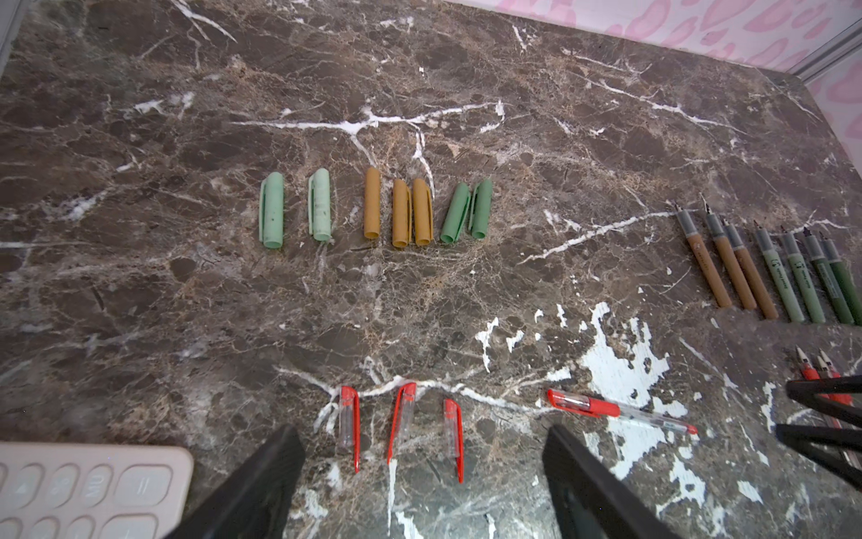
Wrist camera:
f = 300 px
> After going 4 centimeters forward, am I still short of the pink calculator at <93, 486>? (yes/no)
no
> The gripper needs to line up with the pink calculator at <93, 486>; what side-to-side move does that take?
17.1 centimeters left
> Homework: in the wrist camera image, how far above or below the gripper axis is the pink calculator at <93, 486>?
7.8 centimeters down
